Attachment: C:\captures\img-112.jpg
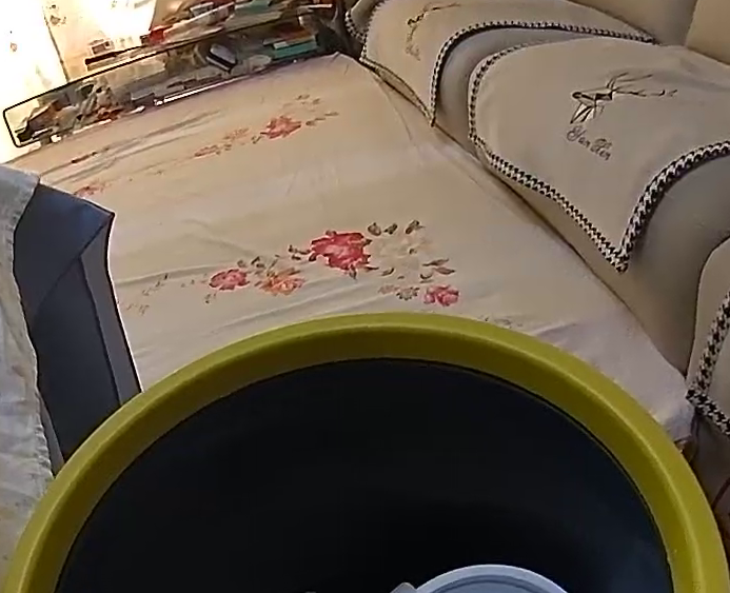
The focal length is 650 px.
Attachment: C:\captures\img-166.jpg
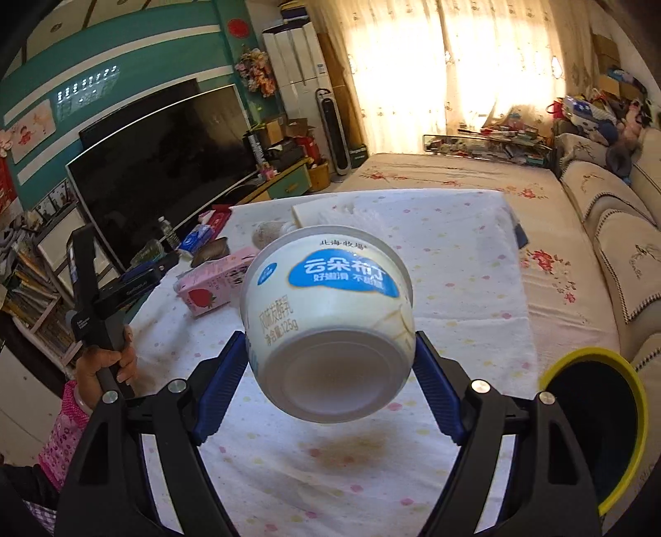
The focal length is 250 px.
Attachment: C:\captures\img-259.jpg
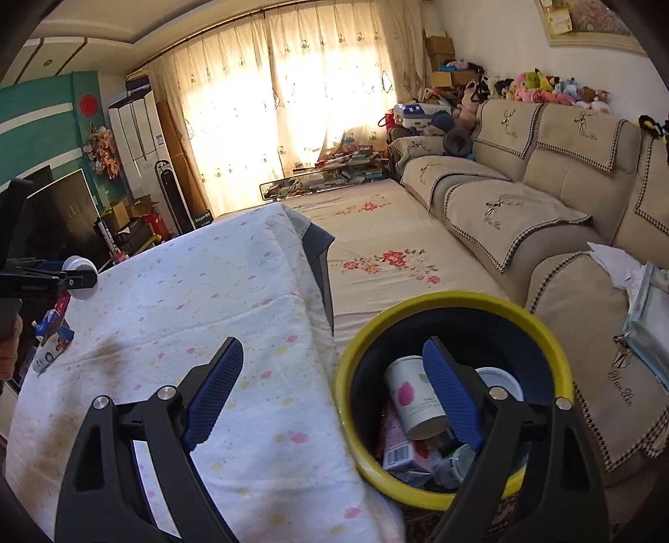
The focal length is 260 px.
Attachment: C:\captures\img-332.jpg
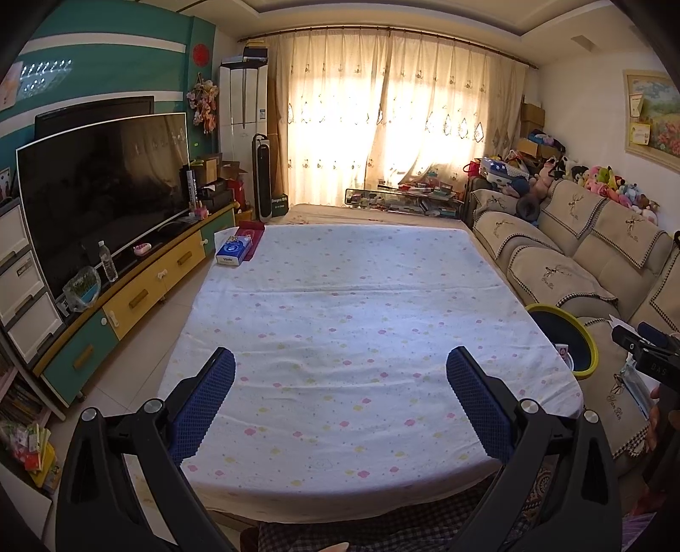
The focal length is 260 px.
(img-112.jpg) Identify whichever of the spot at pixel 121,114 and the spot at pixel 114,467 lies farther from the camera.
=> It's the spot at pixel 121,114.
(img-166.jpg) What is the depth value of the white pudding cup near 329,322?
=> I'd estimate 0.3 feet.
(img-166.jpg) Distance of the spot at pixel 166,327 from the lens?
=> About 1.1 feet from the camera.
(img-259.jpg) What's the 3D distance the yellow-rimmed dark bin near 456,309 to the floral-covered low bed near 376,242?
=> Roughly 3.6 feet in a straight line.
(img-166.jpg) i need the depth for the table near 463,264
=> The depth is 0.9 feet.
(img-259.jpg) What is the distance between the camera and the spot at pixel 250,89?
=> About 6.7 feet from the camera.
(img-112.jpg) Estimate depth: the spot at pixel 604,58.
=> 3.5 feet or so.
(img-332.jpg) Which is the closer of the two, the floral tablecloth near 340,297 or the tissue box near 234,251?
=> I'd say the floral tablecloth.
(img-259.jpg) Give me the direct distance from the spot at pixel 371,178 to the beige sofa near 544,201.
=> Around 5.6 feet, point to point.
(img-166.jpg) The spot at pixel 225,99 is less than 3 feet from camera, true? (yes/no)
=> no
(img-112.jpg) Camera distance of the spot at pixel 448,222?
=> That's 4.0 feet.
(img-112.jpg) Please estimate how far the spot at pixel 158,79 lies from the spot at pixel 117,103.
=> The distance is about 0.6 feet.
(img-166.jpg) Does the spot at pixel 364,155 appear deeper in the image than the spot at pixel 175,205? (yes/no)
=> yes
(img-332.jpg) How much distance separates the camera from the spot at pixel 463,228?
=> Somewhere near 7.5 feet.
